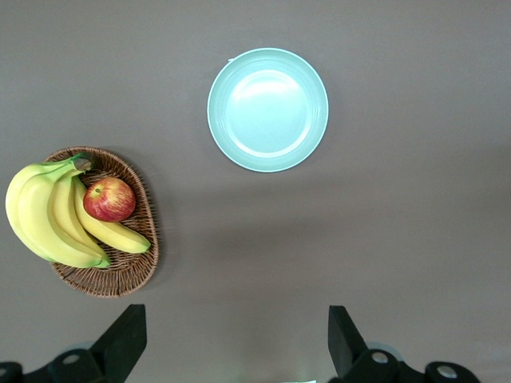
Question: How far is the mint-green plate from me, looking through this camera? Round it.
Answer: About 52 cm

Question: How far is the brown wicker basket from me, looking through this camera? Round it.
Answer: About 58 cm

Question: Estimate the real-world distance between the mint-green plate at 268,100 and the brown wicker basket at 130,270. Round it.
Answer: About 40 cm

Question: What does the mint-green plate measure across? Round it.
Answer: About 20 cm

